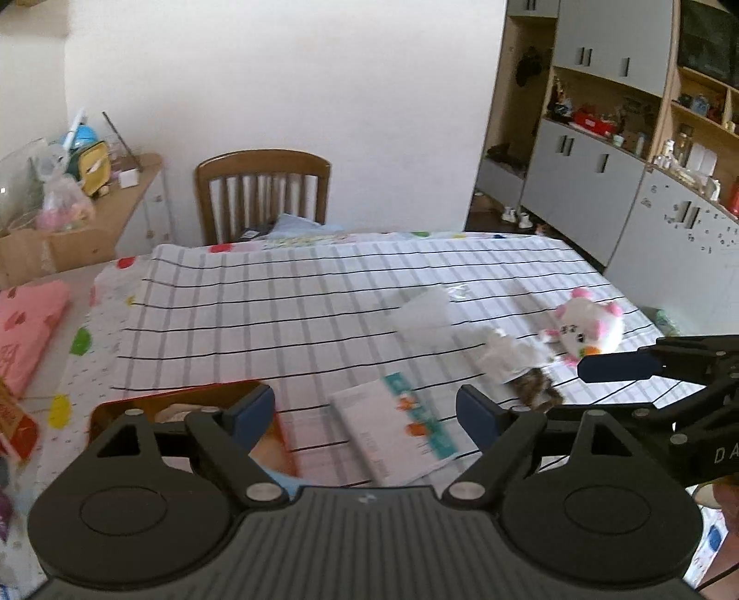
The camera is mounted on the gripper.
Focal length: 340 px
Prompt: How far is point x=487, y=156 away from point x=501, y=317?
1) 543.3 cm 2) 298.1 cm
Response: 2

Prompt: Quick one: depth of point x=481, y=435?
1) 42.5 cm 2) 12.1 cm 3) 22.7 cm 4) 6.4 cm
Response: 2

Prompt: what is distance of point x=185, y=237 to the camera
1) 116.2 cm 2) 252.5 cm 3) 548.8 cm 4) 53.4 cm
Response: 1

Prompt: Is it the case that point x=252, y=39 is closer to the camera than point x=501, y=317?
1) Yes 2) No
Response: 2

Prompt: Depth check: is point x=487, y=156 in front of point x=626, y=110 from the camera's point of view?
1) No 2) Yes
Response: 1

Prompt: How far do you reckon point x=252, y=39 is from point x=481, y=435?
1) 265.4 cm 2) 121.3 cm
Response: 2

